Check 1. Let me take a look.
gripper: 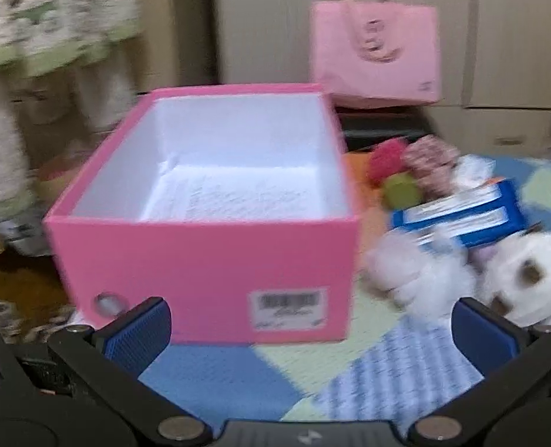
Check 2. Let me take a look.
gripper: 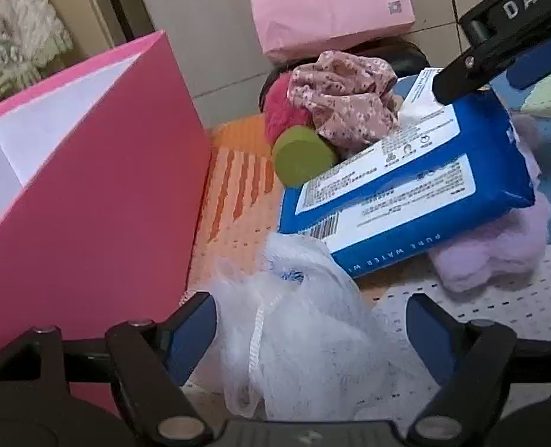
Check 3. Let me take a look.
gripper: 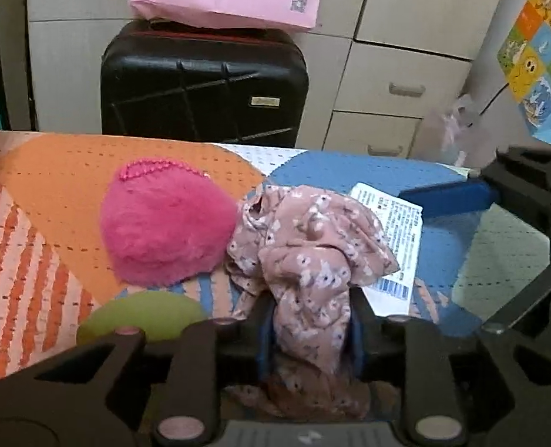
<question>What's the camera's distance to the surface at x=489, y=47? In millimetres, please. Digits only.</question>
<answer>923</answer>
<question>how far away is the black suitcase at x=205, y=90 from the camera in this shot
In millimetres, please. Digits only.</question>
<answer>670</answer>
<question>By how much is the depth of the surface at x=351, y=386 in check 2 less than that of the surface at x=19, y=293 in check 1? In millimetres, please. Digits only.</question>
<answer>1165</answer>
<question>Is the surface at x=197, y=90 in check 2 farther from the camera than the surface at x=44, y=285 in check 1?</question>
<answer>No</answer>
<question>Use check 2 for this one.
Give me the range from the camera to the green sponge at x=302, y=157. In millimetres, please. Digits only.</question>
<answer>251</answer>
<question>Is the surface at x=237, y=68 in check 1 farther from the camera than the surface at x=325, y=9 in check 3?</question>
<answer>Yes</answer>
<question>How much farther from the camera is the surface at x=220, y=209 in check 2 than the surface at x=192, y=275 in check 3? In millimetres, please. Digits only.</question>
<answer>102</answer>
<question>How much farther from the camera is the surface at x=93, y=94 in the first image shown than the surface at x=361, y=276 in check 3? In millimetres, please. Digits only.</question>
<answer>1021</answer>
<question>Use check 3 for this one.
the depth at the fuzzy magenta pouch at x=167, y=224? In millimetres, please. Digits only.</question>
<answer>170</answer>
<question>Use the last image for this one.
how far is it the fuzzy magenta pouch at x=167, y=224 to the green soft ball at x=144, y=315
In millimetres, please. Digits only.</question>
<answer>48</answer>
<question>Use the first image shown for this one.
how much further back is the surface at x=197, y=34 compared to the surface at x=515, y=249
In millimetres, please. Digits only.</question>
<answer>1022</answer>
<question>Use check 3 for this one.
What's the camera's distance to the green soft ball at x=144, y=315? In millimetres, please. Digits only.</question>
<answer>131</answer>
